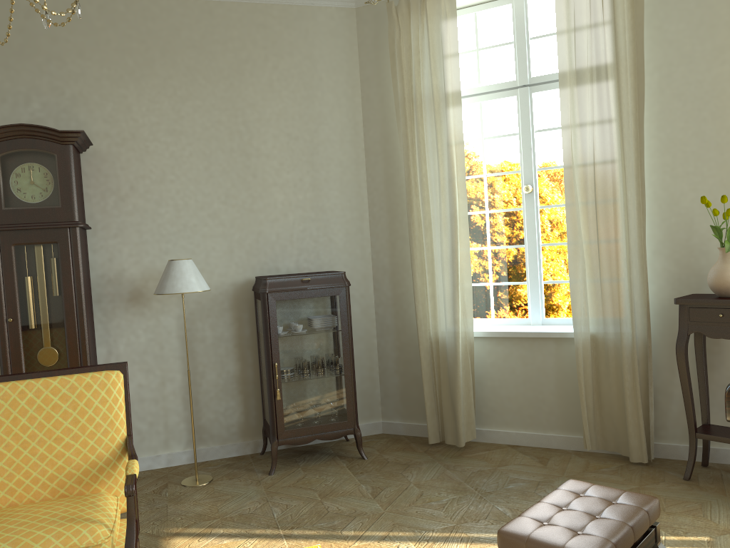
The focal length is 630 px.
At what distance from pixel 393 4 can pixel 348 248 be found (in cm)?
190

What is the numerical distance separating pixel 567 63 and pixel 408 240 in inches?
68.2

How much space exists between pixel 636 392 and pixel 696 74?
2.08 meters

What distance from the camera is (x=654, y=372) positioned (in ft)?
14.0

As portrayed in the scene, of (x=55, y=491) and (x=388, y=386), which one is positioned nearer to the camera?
(x=55, y=491)

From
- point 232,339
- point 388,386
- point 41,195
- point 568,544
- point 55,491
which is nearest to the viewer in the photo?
point 568,544

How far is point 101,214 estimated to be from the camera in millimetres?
4602

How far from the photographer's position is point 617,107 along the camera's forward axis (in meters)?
4.13

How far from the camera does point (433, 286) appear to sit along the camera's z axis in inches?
191

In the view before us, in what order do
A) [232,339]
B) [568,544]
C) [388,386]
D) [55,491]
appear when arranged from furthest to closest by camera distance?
[388,386] → [232,339] → [55,491] → [568,544]

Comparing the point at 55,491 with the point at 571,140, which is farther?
the point at 571,140

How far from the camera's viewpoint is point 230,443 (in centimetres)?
491

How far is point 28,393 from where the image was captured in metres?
2.77

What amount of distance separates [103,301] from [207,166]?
4.12 ft

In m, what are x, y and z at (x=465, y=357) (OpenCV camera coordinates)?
(0.74, 0.62, 4.69)

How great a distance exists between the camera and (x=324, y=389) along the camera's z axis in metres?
4.56

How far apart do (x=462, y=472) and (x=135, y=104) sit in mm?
3510

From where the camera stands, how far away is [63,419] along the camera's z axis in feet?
9.16

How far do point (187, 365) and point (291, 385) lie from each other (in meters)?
0.89

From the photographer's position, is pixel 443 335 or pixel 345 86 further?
pixel 345 86

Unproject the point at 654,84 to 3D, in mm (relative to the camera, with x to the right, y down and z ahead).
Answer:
(1903, -1246, 4161)

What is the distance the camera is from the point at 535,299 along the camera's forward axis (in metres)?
4.90

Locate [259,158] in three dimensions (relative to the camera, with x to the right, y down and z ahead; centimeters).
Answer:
(-83, -90, 493)
